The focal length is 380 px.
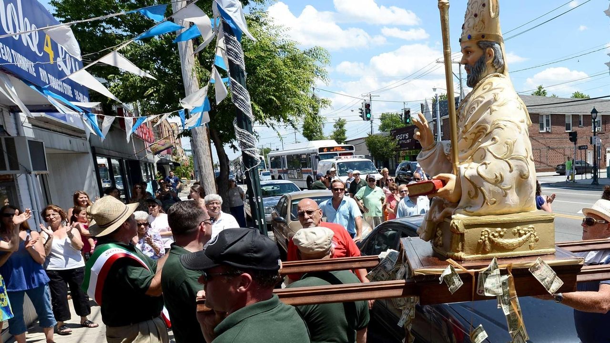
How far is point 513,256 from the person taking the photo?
1799 mm

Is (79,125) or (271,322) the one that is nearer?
(271,322)

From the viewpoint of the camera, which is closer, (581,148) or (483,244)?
(483,244)

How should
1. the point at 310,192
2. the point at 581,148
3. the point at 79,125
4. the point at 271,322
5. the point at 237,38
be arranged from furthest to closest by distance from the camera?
1. the point at 581,148
2. the point at 310,192
3. the point at 79,125
4. the point at 237,38
5. the point at 271,322

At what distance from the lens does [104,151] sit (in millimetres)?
12766

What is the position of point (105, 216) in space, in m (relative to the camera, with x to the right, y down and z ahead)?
(-1.44, 0.32, 2.76)

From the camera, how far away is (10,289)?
4430 millimetres

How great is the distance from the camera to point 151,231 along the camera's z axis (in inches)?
203

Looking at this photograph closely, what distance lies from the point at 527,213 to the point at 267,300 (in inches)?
51.9

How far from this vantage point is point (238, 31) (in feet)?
15.3

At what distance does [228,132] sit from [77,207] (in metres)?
6.98

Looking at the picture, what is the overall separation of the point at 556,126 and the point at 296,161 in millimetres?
24538

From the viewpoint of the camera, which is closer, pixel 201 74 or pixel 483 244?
pixel 483 244

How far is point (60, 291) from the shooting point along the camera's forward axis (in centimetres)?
521

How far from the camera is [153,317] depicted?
2799mm

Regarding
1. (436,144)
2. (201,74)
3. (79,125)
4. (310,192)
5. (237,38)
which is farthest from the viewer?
(201,74)

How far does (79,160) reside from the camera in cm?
1095

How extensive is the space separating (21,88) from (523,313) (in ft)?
20.6

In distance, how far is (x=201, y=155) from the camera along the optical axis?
691 cm

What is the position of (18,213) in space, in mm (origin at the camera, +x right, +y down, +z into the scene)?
(-3214, 470, 4297)

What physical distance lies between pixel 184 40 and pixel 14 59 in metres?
2.01

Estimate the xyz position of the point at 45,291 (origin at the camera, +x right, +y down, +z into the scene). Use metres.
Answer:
(-3.29, 1.52, 4.86)

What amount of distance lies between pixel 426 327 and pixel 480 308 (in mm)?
482
